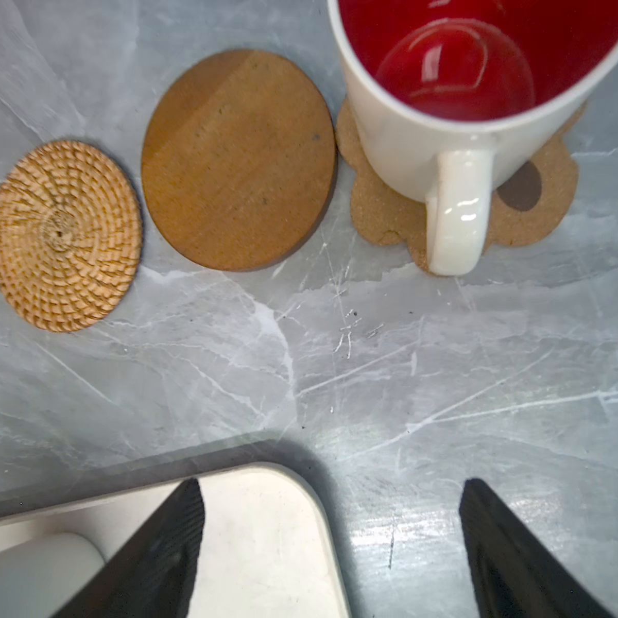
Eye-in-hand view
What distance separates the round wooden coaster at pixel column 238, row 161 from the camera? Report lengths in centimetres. Depth: 18.3cm.
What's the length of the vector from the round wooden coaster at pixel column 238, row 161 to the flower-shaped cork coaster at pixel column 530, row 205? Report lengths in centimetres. Roughly 14.6cm in a straight line.
